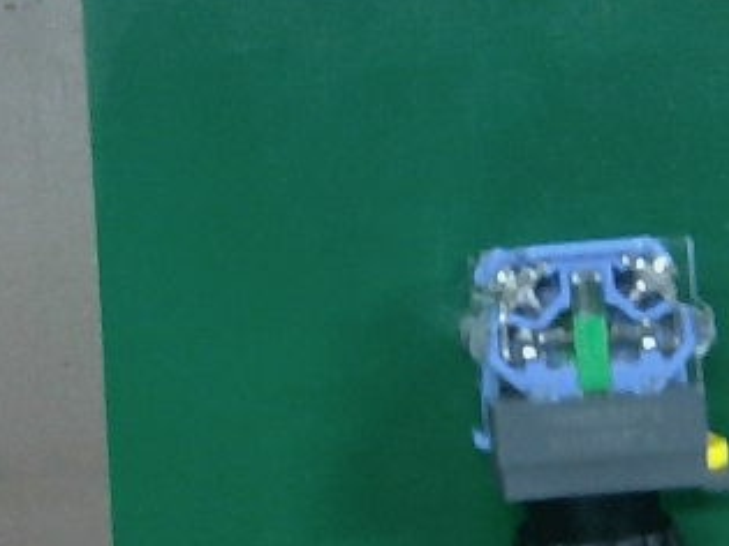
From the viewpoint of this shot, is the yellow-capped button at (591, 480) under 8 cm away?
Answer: nope
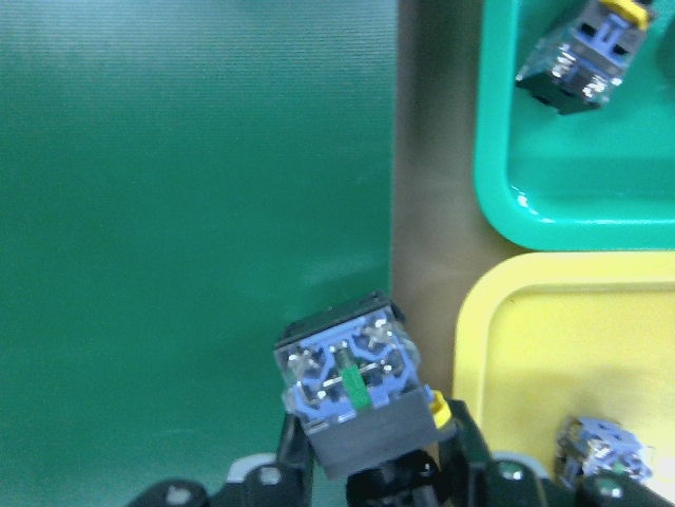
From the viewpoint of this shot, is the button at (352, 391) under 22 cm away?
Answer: yep
